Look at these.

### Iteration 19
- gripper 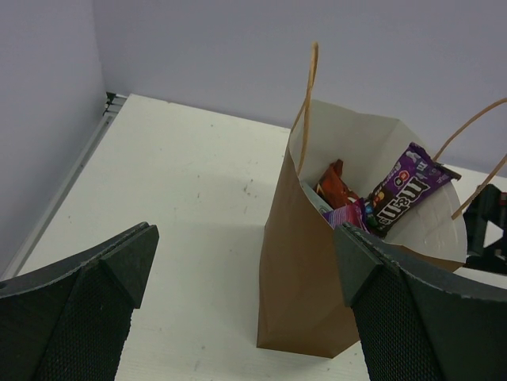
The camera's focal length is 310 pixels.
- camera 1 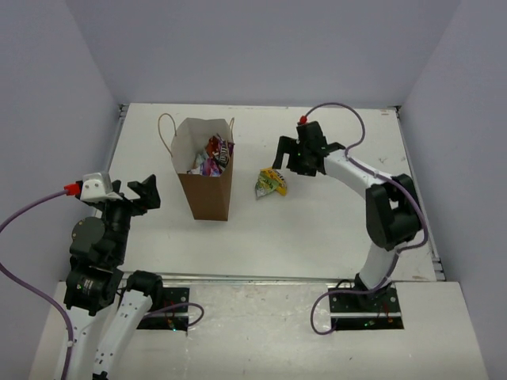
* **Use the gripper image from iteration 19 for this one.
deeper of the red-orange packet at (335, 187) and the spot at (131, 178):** spot at (131, 178)
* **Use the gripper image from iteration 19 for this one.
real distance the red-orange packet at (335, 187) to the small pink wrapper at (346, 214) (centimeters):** 6.1

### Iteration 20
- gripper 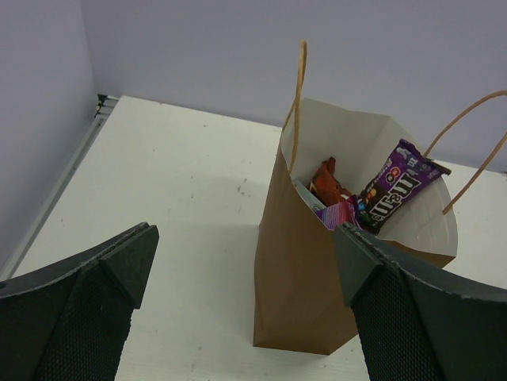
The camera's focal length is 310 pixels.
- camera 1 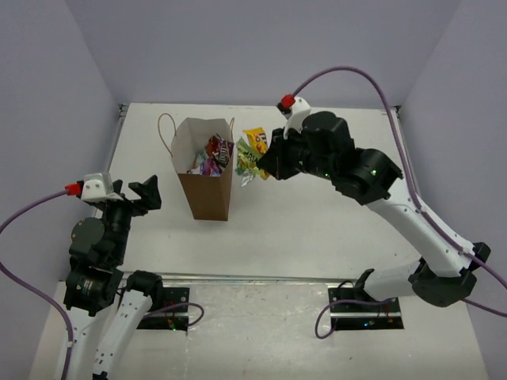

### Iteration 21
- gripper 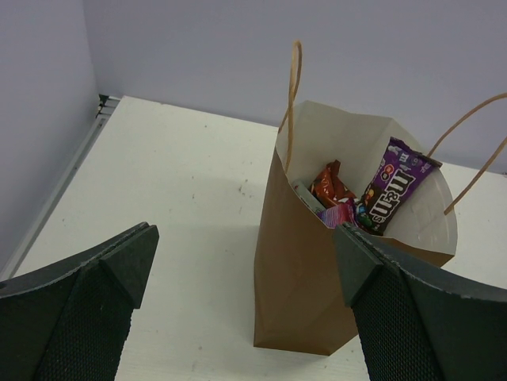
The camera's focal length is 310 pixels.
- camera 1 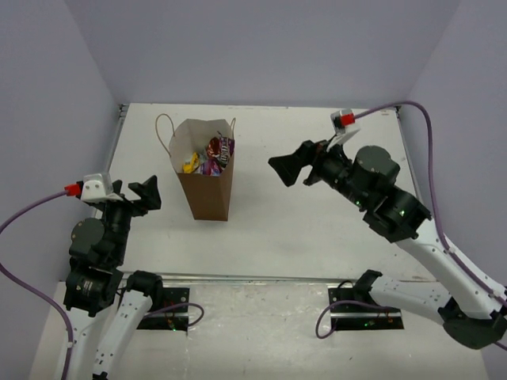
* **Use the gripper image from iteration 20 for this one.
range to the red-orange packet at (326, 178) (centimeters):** 41.6
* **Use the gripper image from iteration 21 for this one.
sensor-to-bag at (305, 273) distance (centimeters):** 28.0
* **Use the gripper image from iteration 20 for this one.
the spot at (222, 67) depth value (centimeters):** 67.1
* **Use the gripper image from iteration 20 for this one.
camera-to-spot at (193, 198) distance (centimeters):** 56.8
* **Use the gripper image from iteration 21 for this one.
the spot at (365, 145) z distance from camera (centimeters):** 40.1
